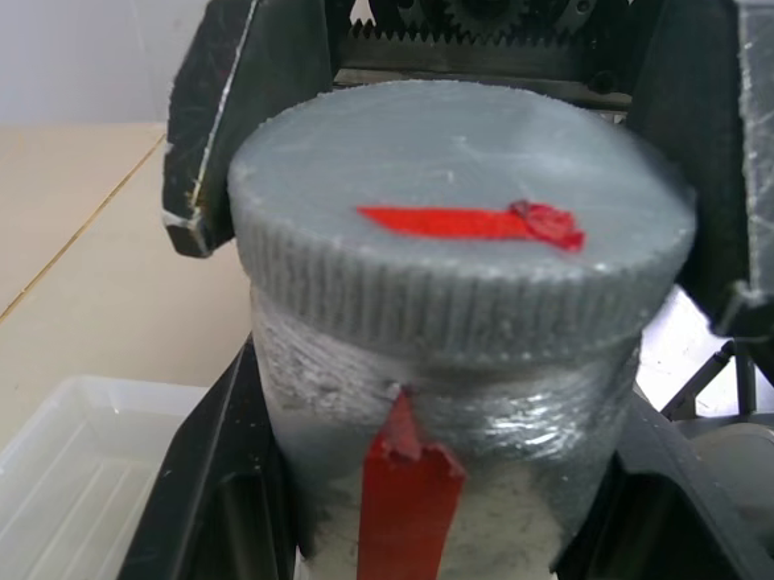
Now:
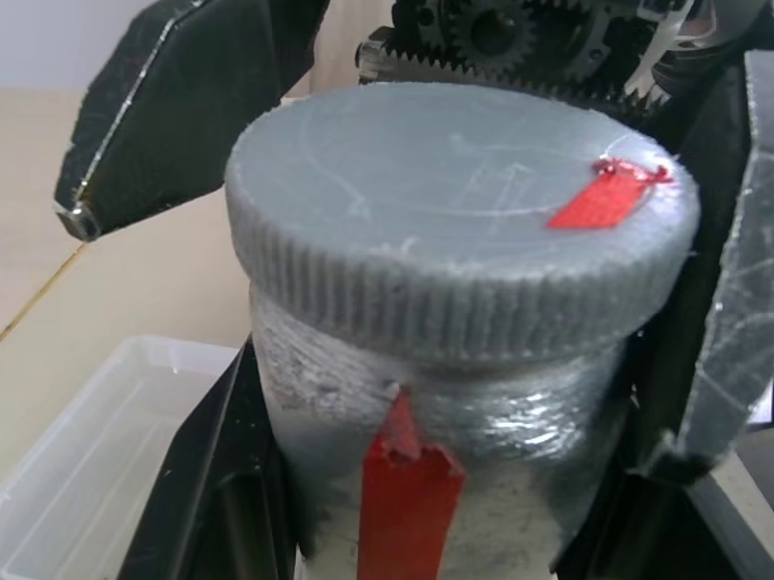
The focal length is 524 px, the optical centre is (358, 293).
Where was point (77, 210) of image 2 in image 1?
moved
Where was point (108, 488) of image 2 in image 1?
[46, 537]
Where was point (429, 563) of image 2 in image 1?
on the gripper
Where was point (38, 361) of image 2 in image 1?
out of view
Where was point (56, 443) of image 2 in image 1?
out of view
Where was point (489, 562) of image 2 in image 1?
on the gripper
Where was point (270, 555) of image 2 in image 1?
on the gripper
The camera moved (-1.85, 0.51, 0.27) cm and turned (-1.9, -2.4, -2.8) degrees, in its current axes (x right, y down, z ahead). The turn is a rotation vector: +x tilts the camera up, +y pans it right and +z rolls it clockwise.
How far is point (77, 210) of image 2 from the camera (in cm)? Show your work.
Match in image 1: it moved, so can't triangulate
Depth by eye: about 5.9 cm
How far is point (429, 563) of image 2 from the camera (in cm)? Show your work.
Match in image 1: it moves with the camera, so can't triangulate
Depth by eye: about 6.1 cm
